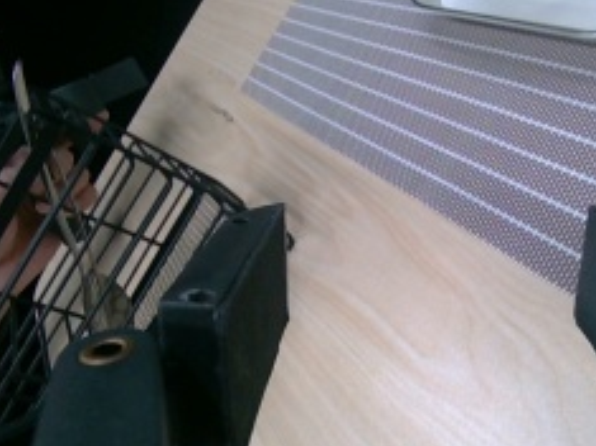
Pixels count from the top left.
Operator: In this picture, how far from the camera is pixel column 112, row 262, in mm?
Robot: 479 mm.
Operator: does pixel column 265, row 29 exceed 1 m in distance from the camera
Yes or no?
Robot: No.
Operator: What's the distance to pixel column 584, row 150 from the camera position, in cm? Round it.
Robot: 19 cm.
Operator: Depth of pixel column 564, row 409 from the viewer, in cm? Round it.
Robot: 16 cm.
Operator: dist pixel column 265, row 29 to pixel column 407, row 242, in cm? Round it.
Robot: 26 cm.
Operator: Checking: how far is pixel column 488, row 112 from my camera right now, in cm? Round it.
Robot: 23 cm.
